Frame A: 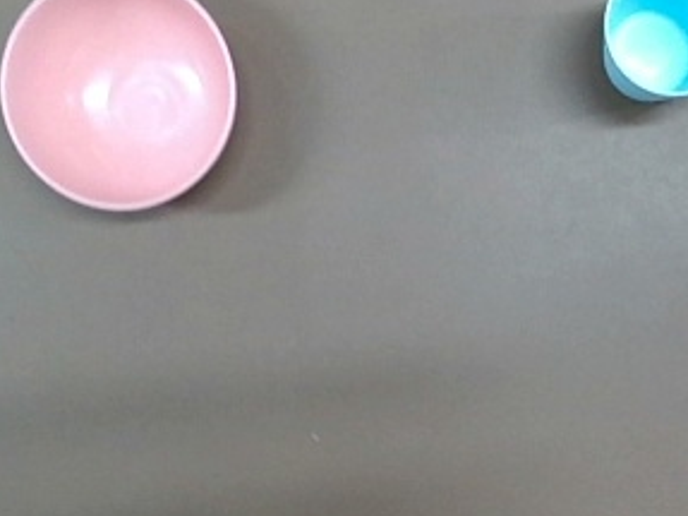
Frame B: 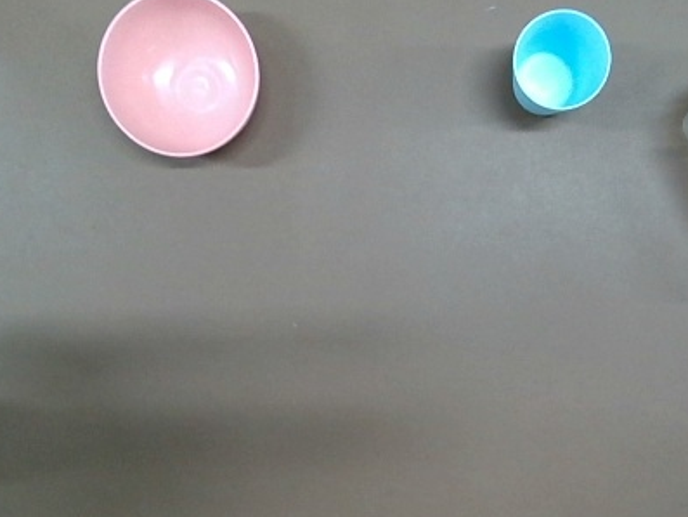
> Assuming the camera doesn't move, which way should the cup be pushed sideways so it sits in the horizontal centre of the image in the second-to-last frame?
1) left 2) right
1
